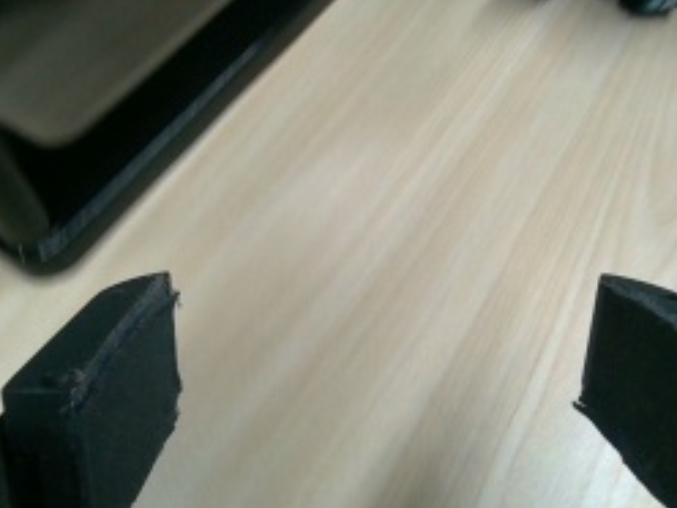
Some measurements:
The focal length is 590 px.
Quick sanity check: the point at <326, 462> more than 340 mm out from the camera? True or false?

false

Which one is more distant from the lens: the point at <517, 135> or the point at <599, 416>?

the point at <517, 135>

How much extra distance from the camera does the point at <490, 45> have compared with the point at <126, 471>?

170 mm

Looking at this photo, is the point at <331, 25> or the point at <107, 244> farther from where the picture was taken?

the point at <331, 25>

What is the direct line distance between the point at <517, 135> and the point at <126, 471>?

188 mm

